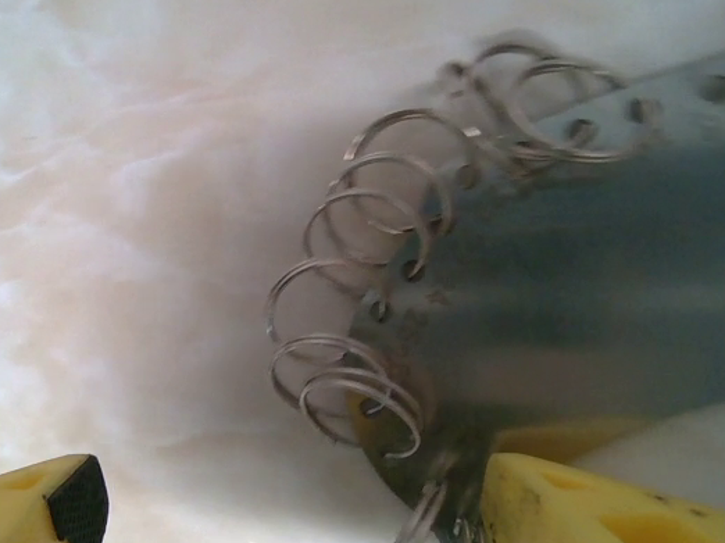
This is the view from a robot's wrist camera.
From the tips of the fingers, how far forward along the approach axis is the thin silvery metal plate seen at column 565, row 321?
1.0 cm.
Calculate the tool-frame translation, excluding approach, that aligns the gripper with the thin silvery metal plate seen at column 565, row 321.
Right 4.6 cm / up 2.6 cm.
